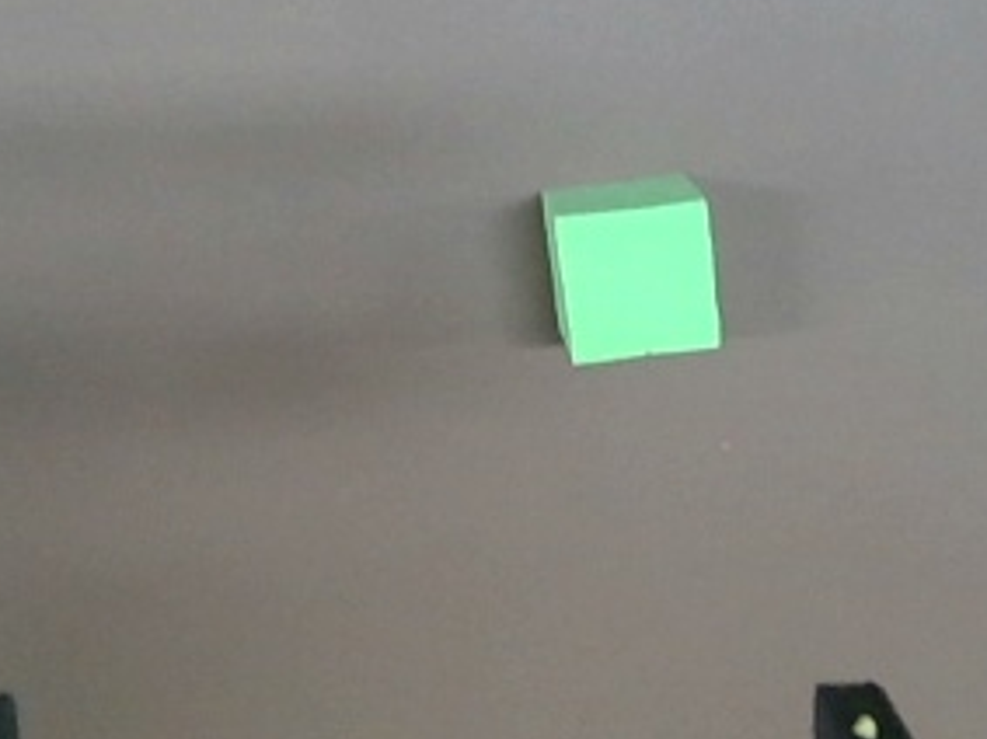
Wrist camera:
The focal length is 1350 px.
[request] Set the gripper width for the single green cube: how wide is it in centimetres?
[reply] The single green cube: about 6.3 cm.
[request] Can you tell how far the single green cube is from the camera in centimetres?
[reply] Somewhere near 52.1 cm.
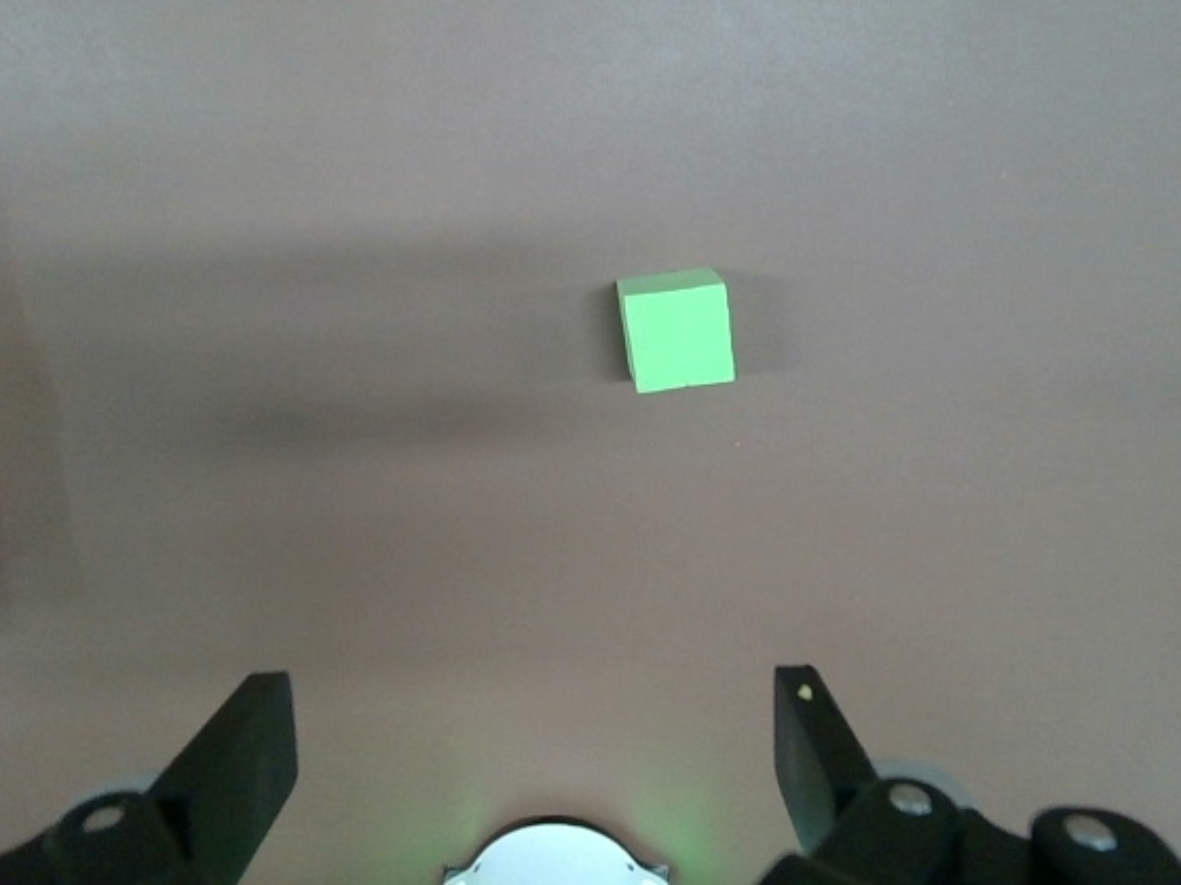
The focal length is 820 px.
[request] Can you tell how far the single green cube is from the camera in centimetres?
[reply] Somewhere near 47.8 cm.
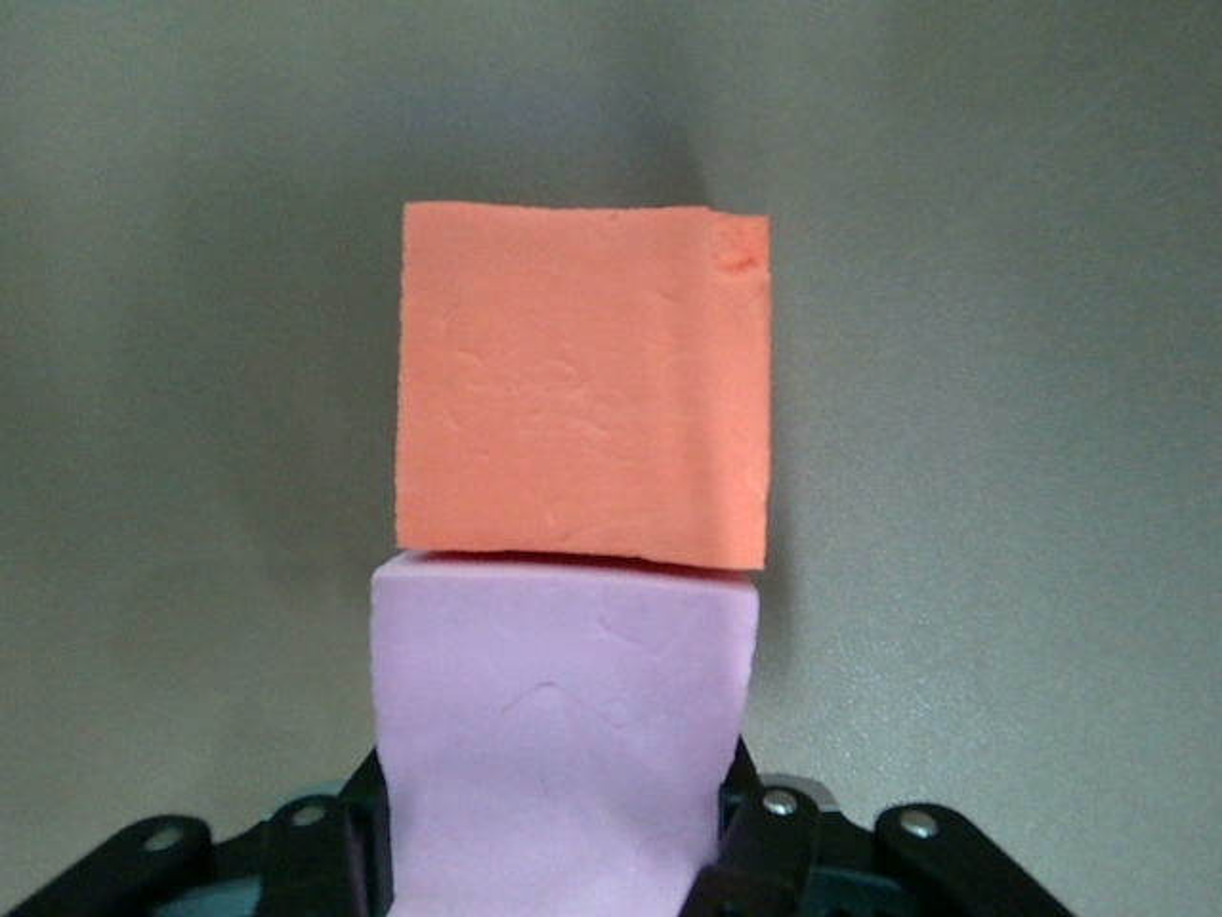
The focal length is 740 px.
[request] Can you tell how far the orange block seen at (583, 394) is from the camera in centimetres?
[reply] Somewhere near 11.5 cm.
